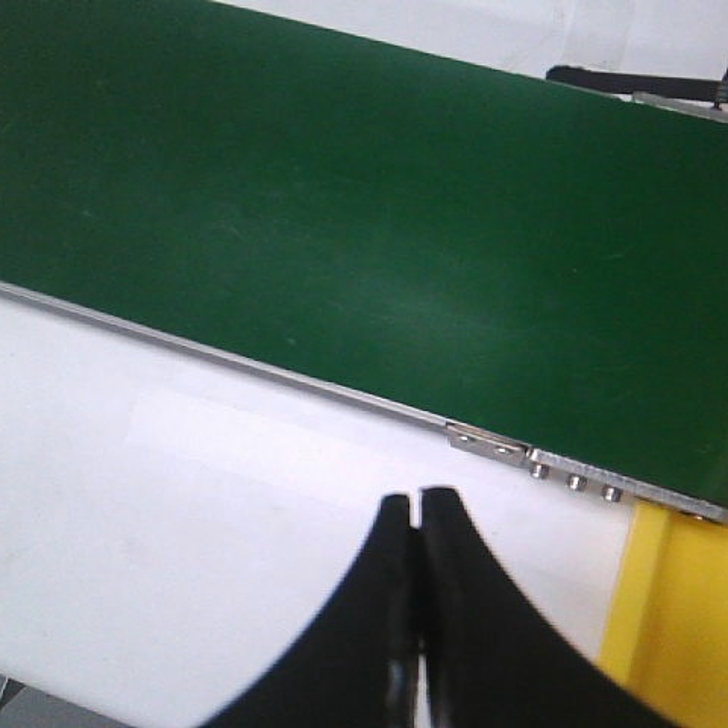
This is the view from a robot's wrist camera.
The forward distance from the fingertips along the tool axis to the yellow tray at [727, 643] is 15.5 cm.
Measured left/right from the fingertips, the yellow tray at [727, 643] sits 13.2 cm to the right.
